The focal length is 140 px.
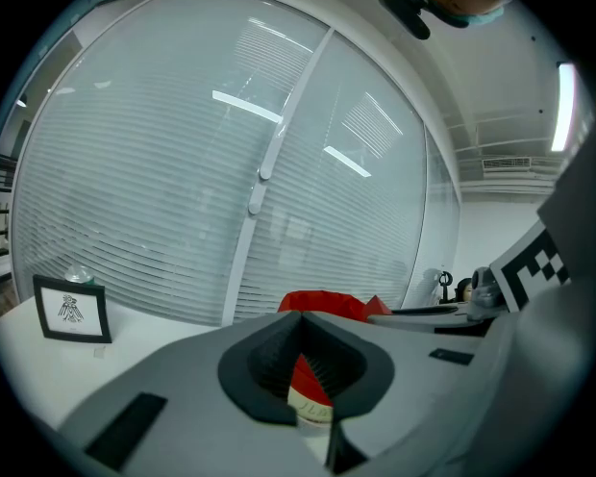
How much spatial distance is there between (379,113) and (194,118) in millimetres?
823

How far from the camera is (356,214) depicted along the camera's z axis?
1.741 feet

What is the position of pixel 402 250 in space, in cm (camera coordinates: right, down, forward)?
(60.6, 7.1, 73.5)

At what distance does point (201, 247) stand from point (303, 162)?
37.5cm

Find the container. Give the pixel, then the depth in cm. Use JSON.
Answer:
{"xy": [322, 302], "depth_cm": 25.5}

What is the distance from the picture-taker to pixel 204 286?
1.099 ft

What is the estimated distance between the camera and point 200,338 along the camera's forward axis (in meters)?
0.06

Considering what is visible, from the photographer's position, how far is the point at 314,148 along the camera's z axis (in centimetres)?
42.4

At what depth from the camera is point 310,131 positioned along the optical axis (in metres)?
0.41

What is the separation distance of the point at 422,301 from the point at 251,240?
64.31 inches

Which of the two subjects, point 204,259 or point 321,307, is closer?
point 321,307

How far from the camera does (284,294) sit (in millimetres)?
436

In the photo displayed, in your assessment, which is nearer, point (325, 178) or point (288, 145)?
point (288, 145)

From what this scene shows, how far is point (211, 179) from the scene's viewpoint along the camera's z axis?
31.6cm

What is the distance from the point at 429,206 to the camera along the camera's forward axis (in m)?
0.90

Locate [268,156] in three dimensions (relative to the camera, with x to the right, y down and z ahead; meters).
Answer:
(-0.078, -0.219, 0.352)

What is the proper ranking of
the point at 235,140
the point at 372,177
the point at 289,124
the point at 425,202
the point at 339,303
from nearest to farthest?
the point at 339,303 < the point at 235,140 < the point at 289,124 < the point at 372,177 < the point at 425,202

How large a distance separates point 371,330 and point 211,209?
38.4 centimetres
